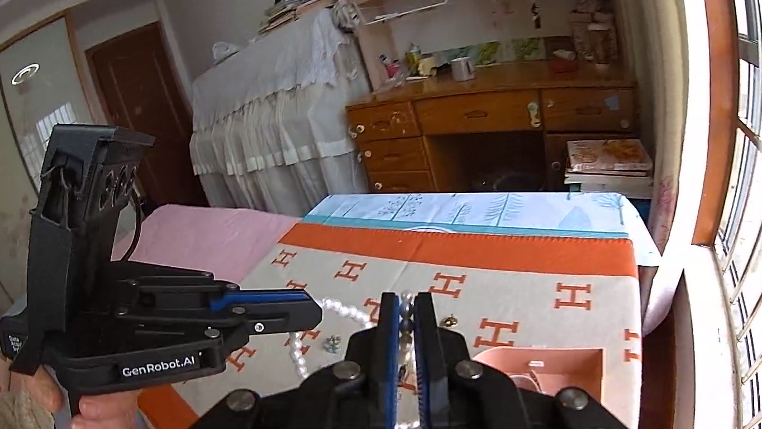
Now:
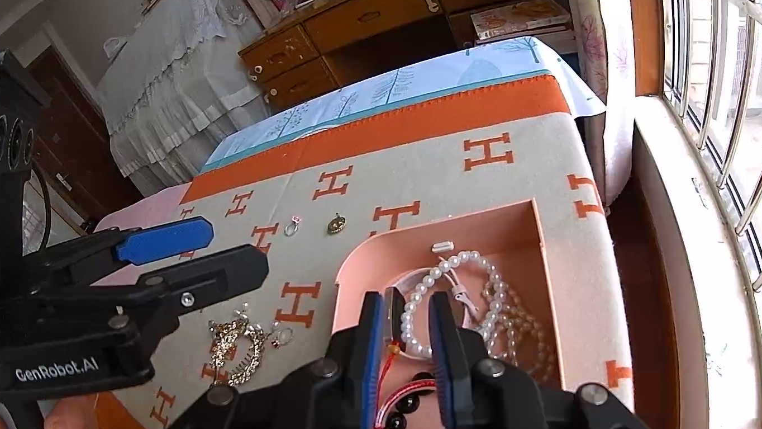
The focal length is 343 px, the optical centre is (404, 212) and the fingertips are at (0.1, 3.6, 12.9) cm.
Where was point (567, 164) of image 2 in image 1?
[627, 320]
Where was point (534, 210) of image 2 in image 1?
[602, 357]
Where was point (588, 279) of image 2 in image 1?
[619, 407]
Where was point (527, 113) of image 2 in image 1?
[607, 271]
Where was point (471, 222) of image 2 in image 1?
[558, 354]
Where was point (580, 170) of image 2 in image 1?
[634, 326]
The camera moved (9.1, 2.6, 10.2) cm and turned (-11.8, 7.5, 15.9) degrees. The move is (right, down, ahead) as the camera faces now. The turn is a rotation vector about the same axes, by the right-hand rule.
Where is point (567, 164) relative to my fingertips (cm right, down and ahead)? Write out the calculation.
Match in image 1: (627, 320)
Lens distortion: too large to triangulate
Estimated depth ~ 26.2 cm
Right of the camera ~ 13.7 cm
Down from the camera ~ -4.0 cm
Offset = (right, down, depth) - fingertips = (13.7, -4.0, 26.2) - (0.1, 3.6, 12.9) = (13.6, -7.6, 13.3) cm
Between the fingers? no
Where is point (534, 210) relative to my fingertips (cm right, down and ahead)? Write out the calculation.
Match in image 1: (602, 357)
Lens distortion: too large to triangulate
Estimated depth ~ 19.2 cm
Right of the camera ~ 7.7 cm
Down from the camera ~ -0.1 cm
Offset = (right, down, depth) - fingertips = (7.7, -0.1, 19.2) - (0.1, 3.6, 12.9) = (7.6, -3.7, 6.3) cm
Between the fingers? no
